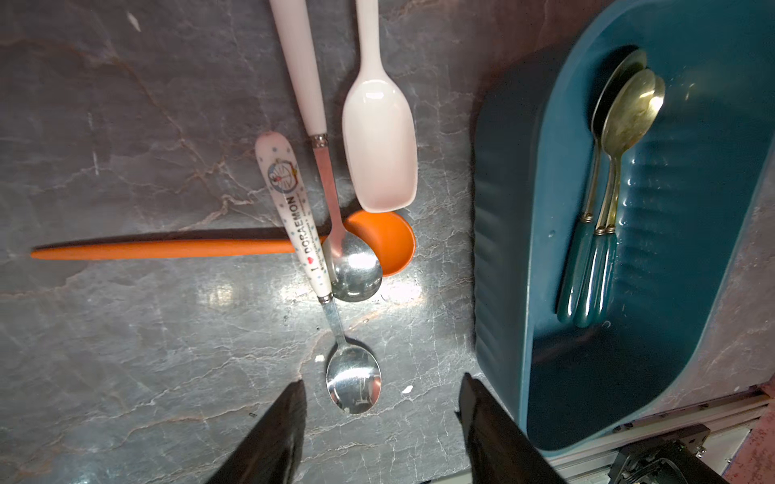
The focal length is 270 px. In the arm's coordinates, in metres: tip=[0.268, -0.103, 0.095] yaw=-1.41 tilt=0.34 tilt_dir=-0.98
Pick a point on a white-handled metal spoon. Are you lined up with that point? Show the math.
White-handled metal spoon: at (356, 264)
Going straight down, the gripper lands at: (347, 290)
Gap right in the image ≈ 0.006 m
Gap up in the image ≈ 0.016 m
Image right, in the arm's axes = (cos(yaw), sin(yaw)) = (cos(-1.41), sin(-1.41)) = (0.160, -0.987)
Image up, in the arm's axes = (-sin(yaw), cos(yaw)) = (0.987, 0.160)
Move = gap right * image right + gap up * image up = 0.006 * (0.160, -0.987) + 0.016 * (0.987, 0.160) = (0.017, -0.003) m
Goal = tip + move = (0.268, -0.103) + (0.017, -0.003) = (0.285, -0.106) m
Distance to move = sqrt(0.017^2 + (-0.003)^2) = 0.017 m
Lined up (within 0.02 m)? 0.017 < 0.02, so yes
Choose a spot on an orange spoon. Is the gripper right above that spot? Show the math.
Orange spoon: at (167, 247)
Going straight down, the gripper lands at: (347, 290)
Gap right in the image ≈ -0.085 m
Gap up in the image ≈ 0.034 m
Image right, in the arm's axes = (cos(yaw), sin(yaw)) = (cos(-1.41), sin(-1.41)) = (0.160, -0.987)
Image up, in the arm's axes = (-sin(yaw), cos(yaw)) = (0.987, 0.160)
Move = gap right * image right + gap up * image up = -0.085 * (0.160, -0.987) + 0.034 * (0.987, 0.160) = (0.020, 0.089) m
Goal = tip + move = (0.268, -0.103) + (0.020, 0.089) = (0.288, -0.014) m
Distance to move = sqrt(0.020^2 + 0.089^2) = 0.091 m
Lined up (within 0.02 m)? 0.091 >= 0.02, so no
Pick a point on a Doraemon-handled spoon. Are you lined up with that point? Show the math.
Doraemon-handled spoon: at (288, 210)
Going straight down, the gripper lands at: (347, 290)
Gap right in the image ≈ -0.026 m
Gap up in the image ≈ 0.051 m
Image right, in the arm's axes = (cos(yaw), sin(yaw)) = (cos(-1.41), sin(-1.41)) = (0.160, -0.987)
Image up, in the arm's axes = (-sin(yaw), cos(yaw)) = (0.987, 0.160)
Move = gap right * image right + gap up * image up = -0.026 * (0.160, -0.987) + 0.051 * (0.987, 0.160) = (0.046, 0.034) m
Goal = tip + move = (0.268, -0.103) + (0.046, 0.034) = (0.314, -0.069) m
Distance to move = sqrt(0.046^2 + 0.034^2) = 0.057 m
Lined up (within 0.02 m)? 0.057 >= 0.02, so no
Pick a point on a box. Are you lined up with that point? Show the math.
Box: at (503, 251)
Going straight down, the gripper lands at: (347, 290)
Gap right in the image ≈ 0.080 m
Gap up in the image ≈ 0.026 m
Image right, in the arm's axes = (cos(yaw), sin(yaw)) = (cos(-1.41), sin(-1.41)) = (0.160, -0.987)
Image up, in the arm's axes = (-sin(yaw), cos(yaw)) = (0.987, 0.160)
Move = gap right * image right + gap up * image up = 0.080 * (0.160, -0.987) + 0.026 * (0.987, 0.160) = (0.038, -0.075) m
Goal = tip + move = (0.268, -0.103) + (0.038, -0.075) = (0.306, -0.178) m
Distance to move = sqrt(0.038^2 + (-0.075)^2) = 0.084 m
Lined up (within 0.02 m)? 0.084 >= 0.02, so no
